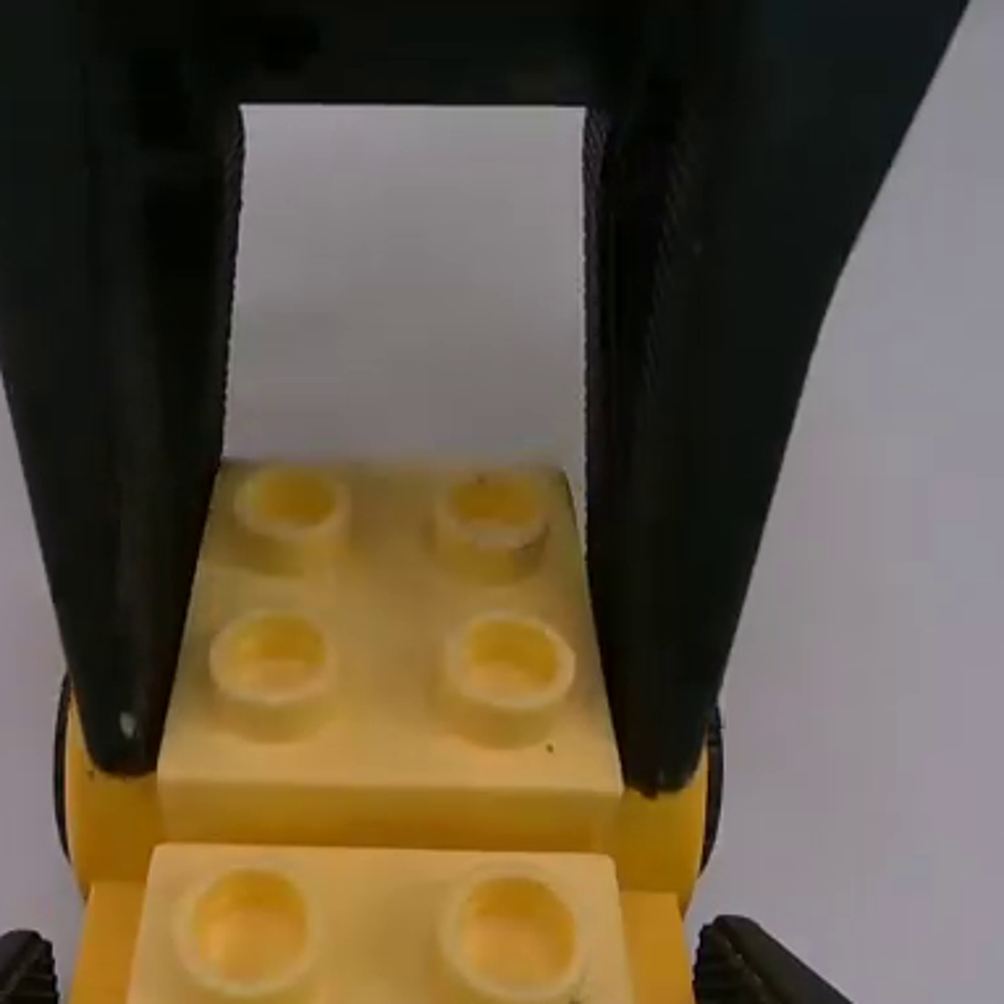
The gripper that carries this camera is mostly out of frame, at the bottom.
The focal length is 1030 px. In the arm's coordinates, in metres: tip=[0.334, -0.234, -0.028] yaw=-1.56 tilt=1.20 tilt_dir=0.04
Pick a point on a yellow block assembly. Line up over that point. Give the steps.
Yellow block assembly: pixel (386, 921)
Spot straight below the gripper: (373, 984)
Error right in the picture: about 0.003 m
Error up in the picture: about -0.009 m (as if seen from straight overhead; perspective puts the point's pixel above the landing spot)
Picture right, in the arm's axes = (cos(yaw), sin(yaw)) = (cos(-1.56), sin(-1.56)) = (0.011, -1.000)
Picture up, in the arm's axes = (-sin(yaw), cos(yaw)) = (1.000, 0.011)
Move = error right * picture right + error up * picture up = 0.003 * (0.011, -1.000) + (-0.009) * (1.000, 0.011) = (-0.009, -0.003) m
New position = tip + move = (0.334, -0.234) + (-0.009, -0.003) = (0.325, -0.237) m
Length of the move = sqrt((-0.009)^2 + (-0.003)^2) = 0.009 m
Lined up before the move (within 0.02 m)? 0.009 < 0.02, so yes
